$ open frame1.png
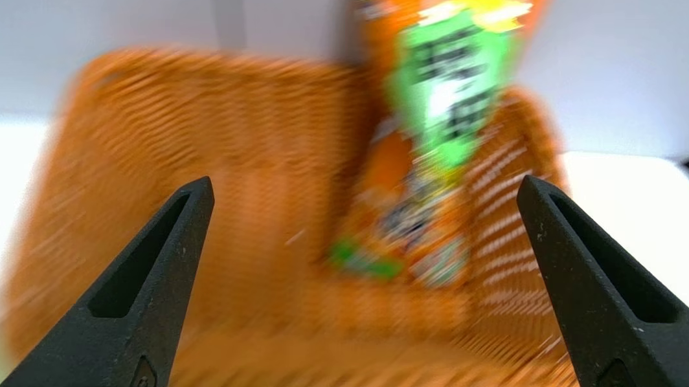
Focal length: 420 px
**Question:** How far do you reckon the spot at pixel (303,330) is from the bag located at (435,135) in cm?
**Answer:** around 14.8 centimeters

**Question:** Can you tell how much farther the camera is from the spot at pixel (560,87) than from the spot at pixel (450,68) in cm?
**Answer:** around 10.2 centimeters

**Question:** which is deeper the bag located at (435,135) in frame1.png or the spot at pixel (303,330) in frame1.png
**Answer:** the spot at pixel (303,330) in frame1.png

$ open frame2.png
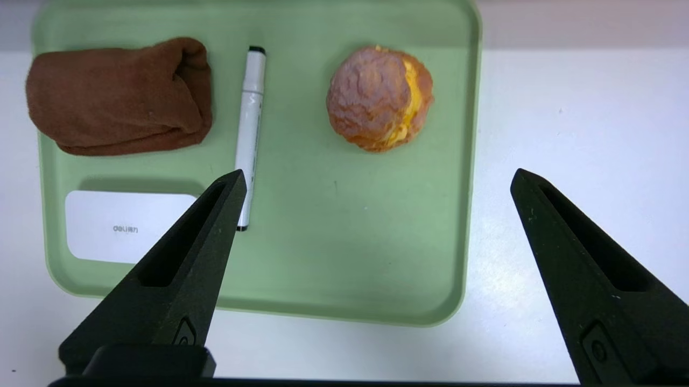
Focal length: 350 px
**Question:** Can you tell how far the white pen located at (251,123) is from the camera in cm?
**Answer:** around 28.3 centimeters

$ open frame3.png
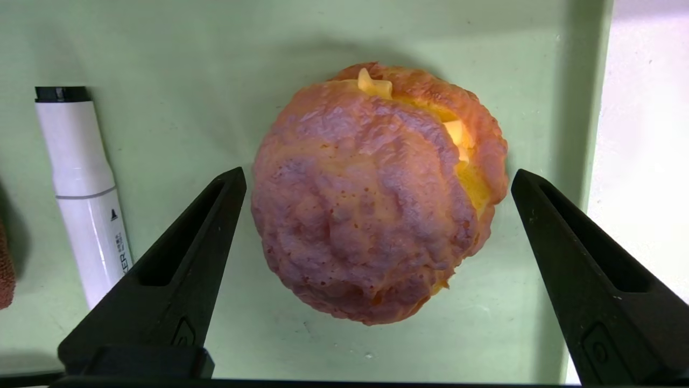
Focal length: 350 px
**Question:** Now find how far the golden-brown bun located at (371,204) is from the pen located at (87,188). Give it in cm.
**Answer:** around 10.7 centimeters

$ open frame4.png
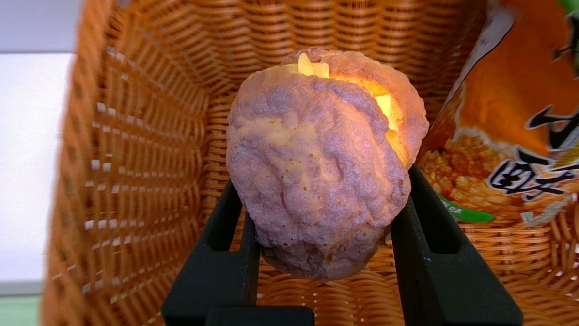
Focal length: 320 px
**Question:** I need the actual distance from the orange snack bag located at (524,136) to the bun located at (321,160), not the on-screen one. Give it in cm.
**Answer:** around 9.2 centimeters

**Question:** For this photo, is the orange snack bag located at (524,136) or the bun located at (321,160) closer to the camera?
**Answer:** the bun

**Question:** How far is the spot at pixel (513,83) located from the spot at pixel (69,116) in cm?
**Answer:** around 18.1 centimeters

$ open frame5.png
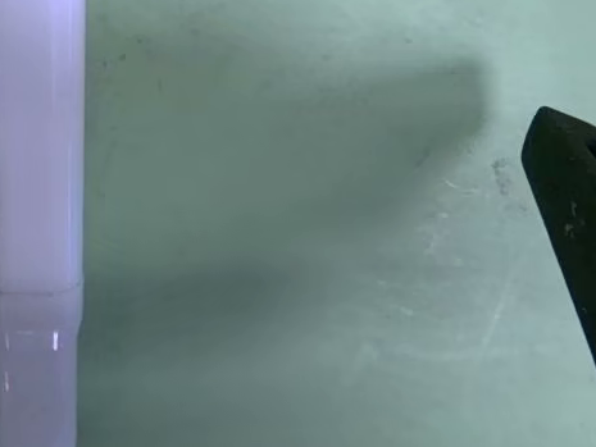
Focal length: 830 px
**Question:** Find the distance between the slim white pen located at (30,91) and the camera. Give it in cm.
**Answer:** around 11.0 centimeters

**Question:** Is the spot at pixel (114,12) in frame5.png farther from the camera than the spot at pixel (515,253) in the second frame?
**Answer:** nope

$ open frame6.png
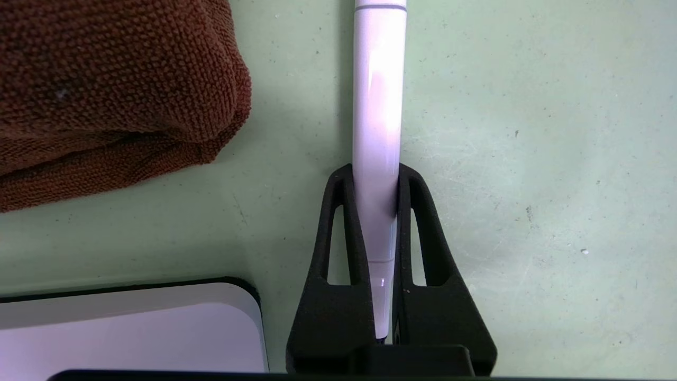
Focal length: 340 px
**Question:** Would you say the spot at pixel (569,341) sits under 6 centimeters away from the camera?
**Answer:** nope

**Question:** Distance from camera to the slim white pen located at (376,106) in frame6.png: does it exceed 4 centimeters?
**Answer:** yep

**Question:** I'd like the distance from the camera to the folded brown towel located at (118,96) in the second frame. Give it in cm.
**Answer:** around 24.0 centimeters

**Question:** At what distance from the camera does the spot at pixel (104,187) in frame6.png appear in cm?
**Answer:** around 10.6 centimeters

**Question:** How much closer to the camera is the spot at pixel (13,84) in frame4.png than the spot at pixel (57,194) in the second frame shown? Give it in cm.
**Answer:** 10.3 centimeters

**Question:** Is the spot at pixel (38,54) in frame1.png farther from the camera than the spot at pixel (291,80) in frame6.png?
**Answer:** yep

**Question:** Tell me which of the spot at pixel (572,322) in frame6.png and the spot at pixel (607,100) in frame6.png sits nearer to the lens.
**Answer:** the spot at pixel (607,100) in frame6.png

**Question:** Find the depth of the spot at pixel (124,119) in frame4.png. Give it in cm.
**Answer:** around 15.0 centimeters

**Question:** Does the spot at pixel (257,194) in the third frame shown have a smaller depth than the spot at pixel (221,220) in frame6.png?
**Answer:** yep

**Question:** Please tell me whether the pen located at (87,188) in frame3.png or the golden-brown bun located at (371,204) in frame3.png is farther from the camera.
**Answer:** the pen

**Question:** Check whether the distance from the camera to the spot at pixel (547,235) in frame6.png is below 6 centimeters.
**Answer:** nope

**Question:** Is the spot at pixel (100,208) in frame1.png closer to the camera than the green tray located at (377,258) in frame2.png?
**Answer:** yep

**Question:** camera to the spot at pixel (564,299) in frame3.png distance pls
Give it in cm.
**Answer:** around 8.6 centimeters

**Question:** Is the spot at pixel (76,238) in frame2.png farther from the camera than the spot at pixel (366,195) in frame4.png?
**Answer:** yep

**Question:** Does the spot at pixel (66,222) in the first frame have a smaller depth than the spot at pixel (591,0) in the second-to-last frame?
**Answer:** nope

